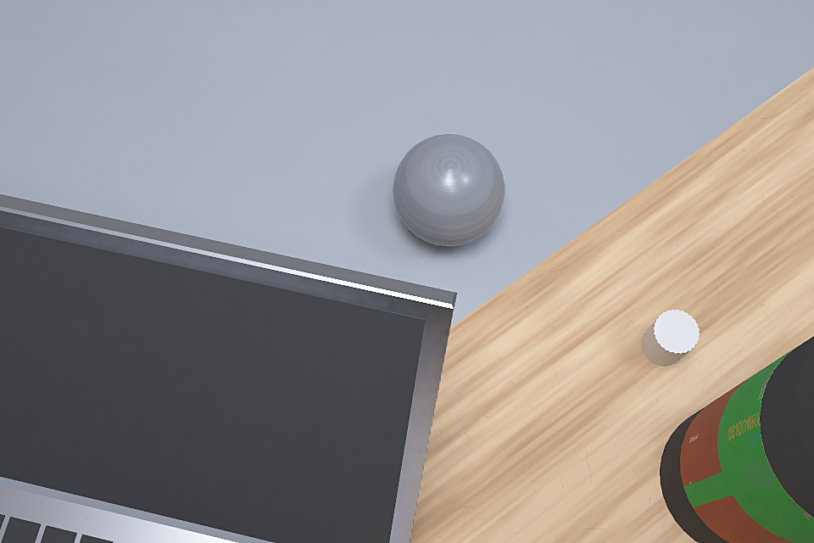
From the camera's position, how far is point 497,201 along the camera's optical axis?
1.619ft

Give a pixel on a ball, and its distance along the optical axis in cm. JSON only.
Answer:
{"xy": [448, 189], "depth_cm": 47.9}

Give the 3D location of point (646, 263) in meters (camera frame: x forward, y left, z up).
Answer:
(0.526, -0.133, 0.004)

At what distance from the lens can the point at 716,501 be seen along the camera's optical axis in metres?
0.411

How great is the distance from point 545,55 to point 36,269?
1.103 feet

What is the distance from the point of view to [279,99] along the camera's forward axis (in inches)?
22.13

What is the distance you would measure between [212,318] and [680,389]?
269mm

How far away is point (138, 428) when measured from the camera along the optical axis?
0.415m

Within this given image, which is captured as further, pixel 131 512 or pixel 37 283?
pixel 131 512

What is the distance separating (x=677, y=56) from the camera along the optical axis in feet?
1.869

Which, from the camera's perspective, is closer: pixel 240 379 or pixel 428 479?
pixel 240 379

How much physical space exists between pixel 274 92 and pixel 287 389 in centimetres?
24.6

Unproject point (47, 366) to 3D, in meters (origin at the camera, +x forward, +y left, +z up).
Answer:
(0.397, 0.151, -0.040)

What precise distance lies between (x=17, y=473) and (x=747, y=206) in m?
0.415

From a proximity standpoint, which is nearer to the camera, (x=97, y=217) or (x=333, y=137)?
(x=97, y=217)

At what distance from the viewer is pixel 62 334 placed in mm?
379

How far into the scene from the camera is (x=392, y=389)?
0.360 metres

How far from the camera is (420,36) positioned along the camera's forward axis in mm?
575
